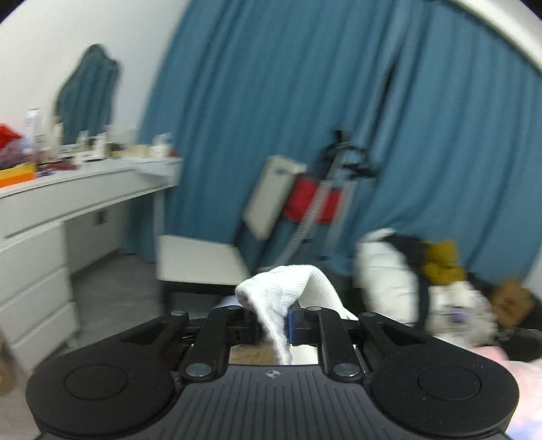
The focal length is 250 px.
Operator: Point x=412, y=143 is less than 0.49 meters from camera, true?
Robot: no
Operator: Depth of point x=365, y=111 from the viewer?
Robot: Approximately 1.22 meters.
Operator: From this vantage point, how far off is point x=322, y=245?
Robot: Depth: 1.38 meters.
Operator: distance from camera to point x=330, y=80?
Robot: The camera is 1.18 meters from point x=330, y=80.
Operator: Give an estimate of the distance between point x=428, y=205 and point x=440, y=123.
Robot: Best guess: 0.52 meters.
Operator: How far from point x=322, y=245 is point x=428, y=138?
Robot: Estimated: 0.91 meters.
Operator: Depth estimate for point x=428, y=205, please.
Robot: It's roughly 1.31 meters from the lens.
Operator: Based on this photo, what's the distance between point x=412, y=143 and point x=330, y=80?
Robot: approx 0.58 meters
